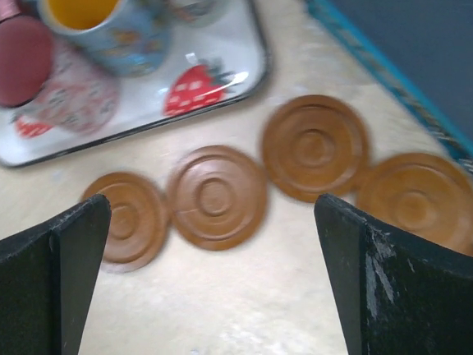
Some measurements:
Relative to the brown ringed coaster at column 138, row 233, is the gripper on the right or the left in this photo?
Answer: right
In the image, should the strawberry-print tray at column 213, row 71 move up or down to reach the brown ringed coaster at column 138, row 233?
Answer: down
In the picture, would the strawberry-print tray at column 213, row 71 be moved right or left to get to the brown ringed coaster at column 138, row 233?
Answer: left
